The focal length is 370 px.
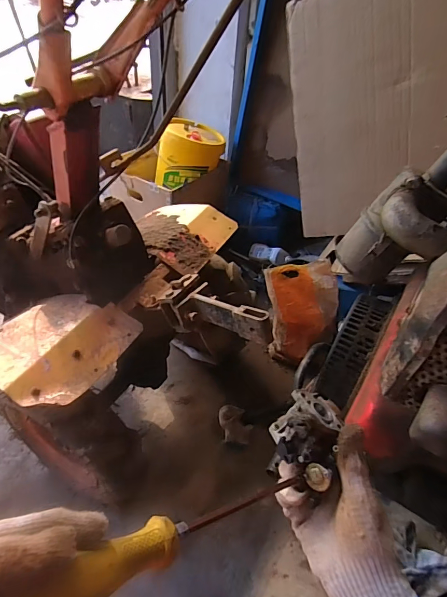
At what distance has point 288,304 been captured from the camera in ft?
3.99

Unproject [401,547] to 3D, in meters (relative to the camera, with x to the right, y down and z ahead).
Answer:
(0.450, 0.629, 0.928)

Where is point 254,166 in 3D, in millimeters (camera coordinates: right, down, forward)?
(144, -606, 1687)

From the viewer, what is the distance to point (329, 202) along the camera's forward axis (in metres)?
1.40

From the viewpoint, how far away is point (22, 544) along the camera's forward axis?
0.18 m

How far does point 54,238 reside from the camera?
0.72m

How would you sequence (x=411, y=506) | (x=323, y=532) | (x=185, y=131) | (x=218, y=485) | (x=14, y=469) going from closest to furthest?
(x=323, y=532), (x=411, y=506), (x=14, y=469), (x=218, y=485), (x=185, y=131)

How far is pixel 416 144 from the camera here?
118.7 cm

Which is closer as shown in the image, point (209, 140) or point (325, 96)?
point (325, 96)

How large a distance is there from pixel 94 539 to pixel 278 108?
159.9cm

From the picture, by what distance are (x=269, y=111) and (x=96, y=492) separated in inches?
57.86

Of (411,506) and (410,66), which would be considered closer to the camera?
(411,506)

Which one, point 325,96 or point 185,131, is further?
point 185,131

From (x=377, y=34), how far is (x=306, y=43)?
8.61 inches

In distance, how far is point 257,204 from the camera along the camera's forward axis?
166.0 cm

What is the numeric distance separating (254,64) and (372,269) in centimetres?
114.6

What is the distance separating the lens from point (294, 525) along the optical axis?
14.79 inches

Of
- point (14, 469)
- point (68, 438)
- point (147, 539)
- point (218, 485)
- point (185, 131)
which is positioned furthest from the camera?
point (185, 131)

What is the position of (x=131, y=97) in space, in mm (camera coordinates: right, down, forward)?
(-490, -1074, 1969)

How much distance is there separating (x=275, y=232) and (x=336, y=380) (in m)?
1.14

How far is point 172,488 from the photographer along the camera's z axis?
100.3 cm

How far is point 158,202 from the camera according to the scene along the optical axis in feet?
4.56

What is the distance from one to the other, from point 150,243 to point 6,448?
26.06 inches
